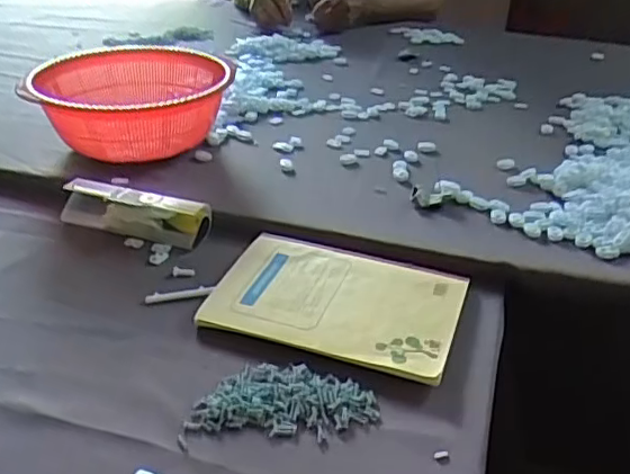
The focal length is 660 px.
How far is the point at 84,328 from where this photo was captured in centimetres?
56.0

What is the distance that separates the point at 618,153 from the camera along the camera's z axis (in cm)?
83.6

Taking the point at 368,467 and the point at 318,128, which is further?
the point at 318,128

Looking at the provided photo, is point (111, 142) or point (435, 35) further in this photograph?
point (435, 35)

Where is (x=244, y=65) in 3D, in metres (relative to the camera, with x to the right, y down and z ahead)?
(-0.123, -0.299, 1.150)

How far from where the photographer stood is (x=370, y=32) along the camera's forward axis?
4.649ft

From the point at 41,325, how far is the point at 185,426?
0.18 m

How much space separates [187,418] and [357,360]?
0.444ft

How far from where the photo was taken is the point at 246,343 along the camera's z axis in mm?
537

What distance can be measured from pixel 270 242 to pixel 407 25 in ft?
3.21

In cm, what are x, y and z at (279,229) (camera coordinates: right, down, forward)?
(-3.7, -0.8, 68.7)

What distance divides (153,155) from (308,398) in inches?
16.62

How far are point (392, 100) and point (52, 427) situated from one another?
0.71m

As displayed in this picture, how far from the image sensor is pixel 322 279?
59.8 centimetres

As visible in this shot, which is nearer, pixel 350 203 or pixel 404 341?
pixel 404 341

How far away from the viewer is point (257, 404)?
47.7cm

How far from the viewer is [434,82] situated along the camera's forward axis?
1.11 metres

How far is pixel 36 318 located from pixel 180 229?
167mm

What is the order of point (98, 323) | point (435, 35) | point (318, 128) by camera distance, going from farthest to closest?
point (435, 35) → point (318, 128) → point (98, 323)

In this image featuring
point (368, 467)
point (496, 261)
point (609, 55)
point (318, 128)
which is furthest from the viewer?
point (609, 55)

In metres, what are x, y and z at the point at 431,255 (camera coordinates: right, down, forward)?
(0.114, 0.018, 0.643)

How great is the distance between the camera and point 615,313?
58.5 cm

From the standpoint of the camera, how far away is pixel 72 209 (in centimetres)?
69.8
